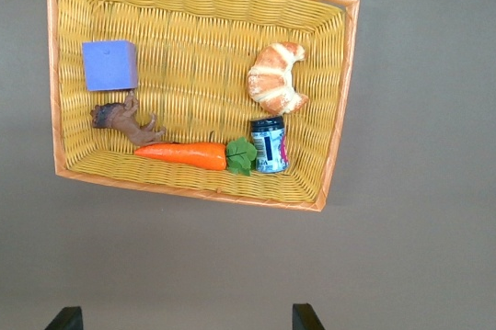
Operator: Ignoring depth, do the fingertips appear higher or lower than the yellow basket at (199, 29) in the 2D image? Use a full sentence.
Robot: In the 2D image, the fingertips appear lower than the yellow basket at (199, 29).
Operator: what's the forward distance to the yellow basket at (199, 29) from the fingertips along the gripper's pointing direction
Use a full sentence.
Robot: Ignoring sideways offset, the yellow basket at (199, 29) is ahead of the fingertips along the gripper's axis by 14.9in.
